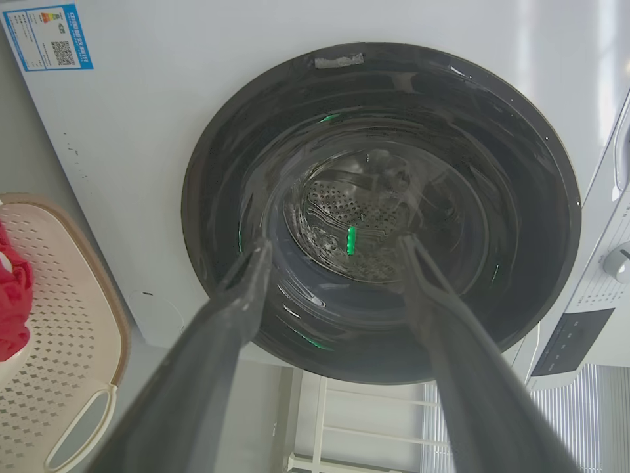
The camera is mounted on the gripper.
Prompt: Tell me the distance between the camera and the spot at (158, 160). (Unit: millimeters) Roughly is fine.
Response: 445 millimeters

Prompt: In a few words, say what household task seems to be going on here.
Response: Doing laundry

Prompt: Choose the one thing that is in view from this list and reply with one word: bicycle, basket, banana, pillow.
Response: Basket

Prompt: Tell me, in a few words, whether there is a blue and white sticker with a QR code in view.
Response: Yes, at the top left

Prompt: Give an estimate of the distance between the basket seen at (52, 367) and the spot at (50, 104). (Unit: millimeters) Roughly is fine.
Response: 366 millimeters

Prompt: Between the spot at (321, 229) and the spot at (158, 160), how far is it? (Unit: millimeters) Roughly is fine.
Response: 243 millimeters

